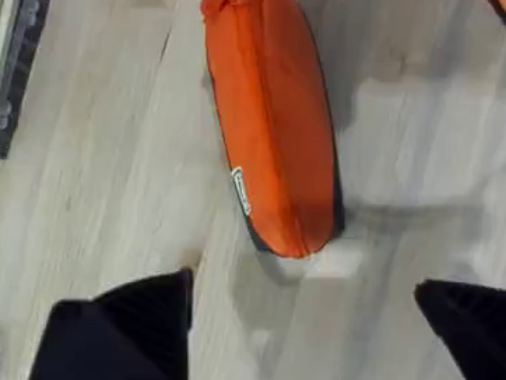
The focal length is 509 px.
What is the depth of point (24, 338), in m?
0.51
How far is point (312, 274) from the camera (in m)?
0.43
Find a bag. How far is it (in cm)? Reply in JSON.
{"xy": [279, 120], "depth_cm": 35.1}
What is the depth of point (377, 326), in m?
0.41
